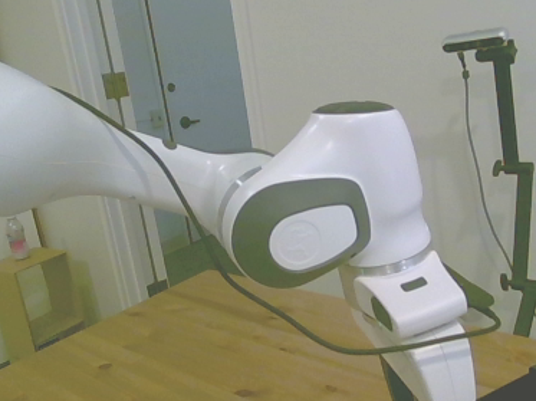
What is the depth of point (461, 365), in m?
0.439
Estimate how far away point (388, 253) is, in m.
0.463
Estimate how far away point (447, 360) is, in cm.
43.6
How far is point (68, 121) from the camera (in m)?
0.396
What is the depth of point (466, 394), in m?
0.443
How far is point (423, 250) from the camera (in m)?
0.476
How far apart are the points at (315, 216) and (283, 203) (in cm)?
2.6
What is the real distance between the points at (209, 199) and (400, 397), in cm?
28.9
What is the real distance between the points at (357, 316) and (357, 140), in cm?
24.4
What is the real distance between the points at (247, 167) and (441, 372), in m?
0.228
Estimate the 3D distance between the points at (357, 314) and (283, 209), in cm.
23.6
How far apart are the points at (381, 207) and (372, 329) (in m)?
0.165
